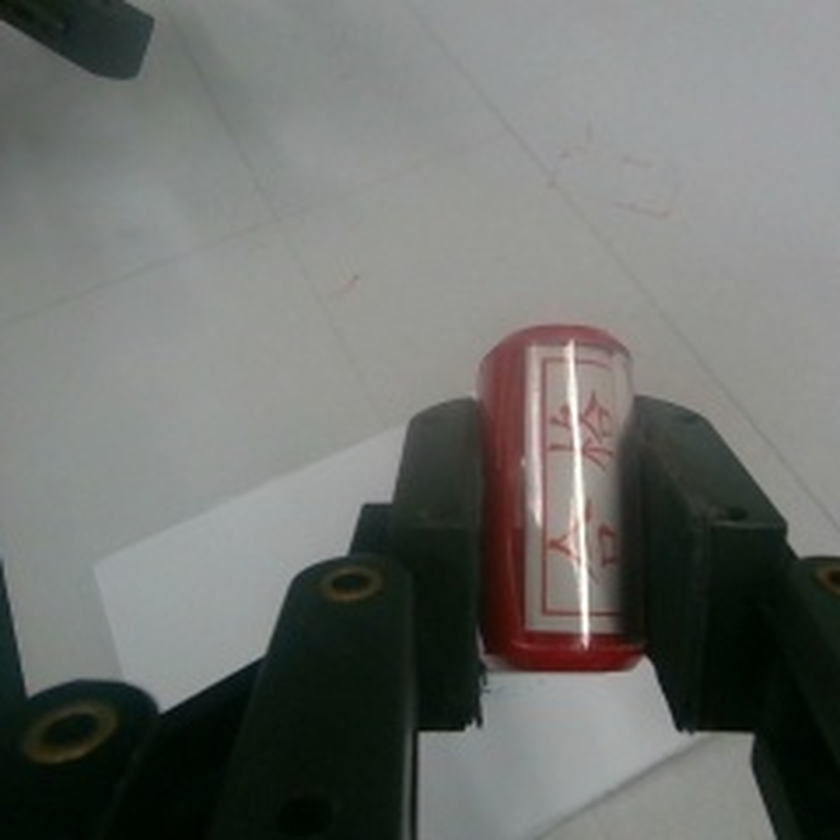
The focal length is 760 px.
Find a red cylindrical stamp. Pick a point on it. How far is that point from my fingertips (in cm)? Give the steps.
Where the fingertips would meet: at (545, 463), depth ≈ 11.2 cm
Red cylindrical stamp: at (561, 603), depth ≈ 8.9 cm
Ahead = object depth − fingertip depth = 8.9 − 11.2 = -2.3 cm
Right of the fingertips ≈ 0.0 cm
Down from the fingertips ≈ 1.5 cm
Total distance = √(ahead² + right² + down²) = √((-2.3)² + 0.0² + 1.5²) = 2.7 cm
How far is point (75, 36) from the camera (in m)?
0.203
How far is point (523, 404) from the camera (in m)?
0.098
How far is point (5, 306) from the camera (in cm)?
24.5
